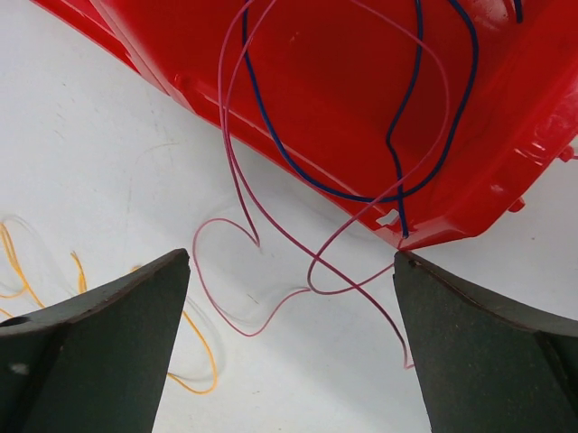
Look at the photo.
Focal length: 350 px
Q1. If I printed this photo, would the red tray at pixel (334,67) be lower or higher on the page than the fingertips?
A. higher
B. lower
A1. A

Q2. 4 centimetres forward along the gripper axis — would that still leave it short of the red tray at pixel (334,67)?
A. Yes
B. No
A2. A

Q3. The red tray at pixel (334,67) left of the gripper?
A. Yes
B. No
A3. B

